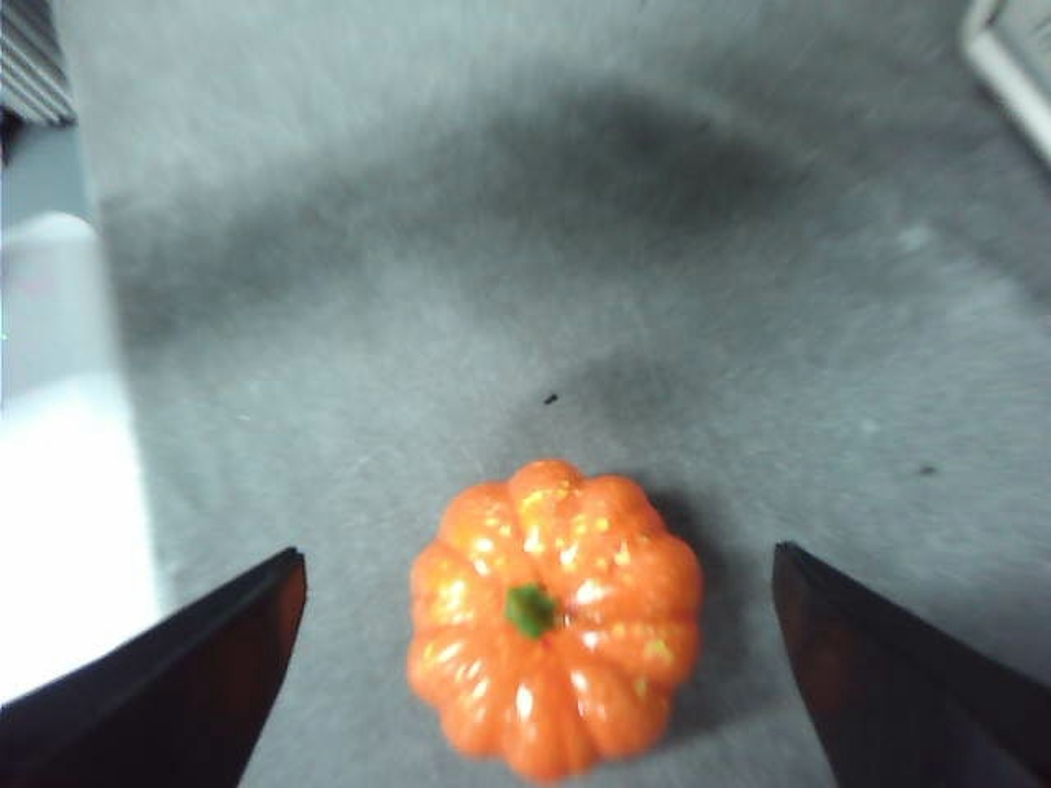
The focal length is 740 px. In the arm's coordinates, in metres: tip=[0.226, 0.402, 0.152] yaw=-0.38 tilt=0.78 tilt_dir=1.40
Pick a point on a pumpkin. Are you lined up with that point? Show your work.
Pumpkin: pixel (555, 614)
Where the gripper would land, going straight down: (594, 611)
Error right in the image ≈ -0.010 m
Error up in the image ≈ 0.000 m
Image right, in the arm's axes = (cos(yaw), sin(yaw)) = (cos(-0.38), sin(-0.38)) = (0.929, -0.371)
Image up, in the arm's axes = (-sin(yaw), cos(yaw)) = (0.371, 0.929)
Move = error right × image right + error up × image up = -0.010 × (0.929, -0.371) + 0.000 × (0.371, 0.929) = (-0.009, 0.004) m
Target = tip + move = (0.226, 0.402) + (-0.009, 0.004) = (0.217, 0.406) m
Distance to move = √((-0.009)² + 0.004²) = 0.010 m
Lined up (within 0.02 m)? 0.010 < 0.02, so yes
